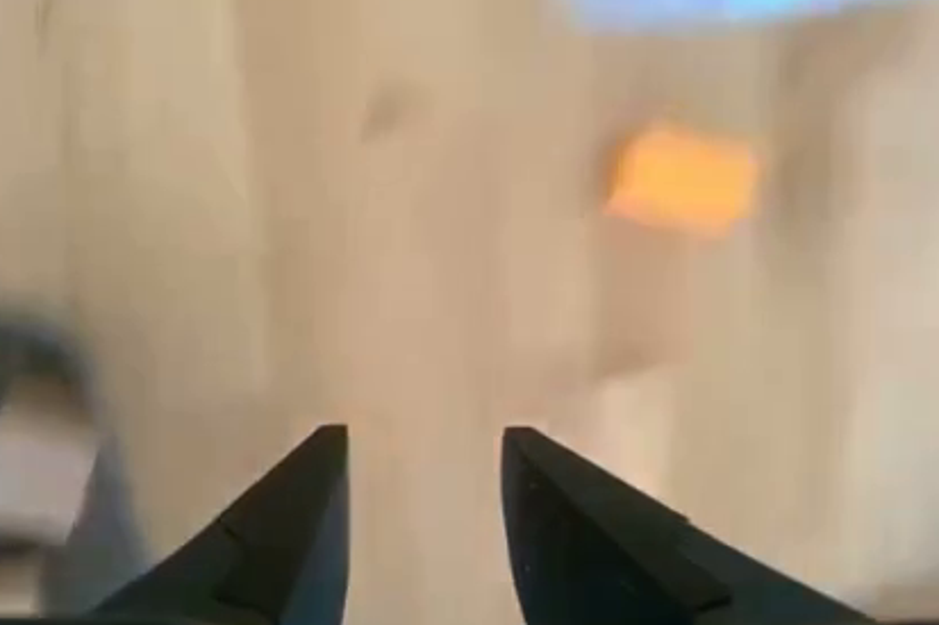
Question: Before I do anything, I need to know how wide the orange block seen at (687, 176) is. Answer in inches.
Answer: 1.7 in

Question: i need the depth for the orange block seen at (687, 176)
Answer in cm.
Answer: 32.3 cm

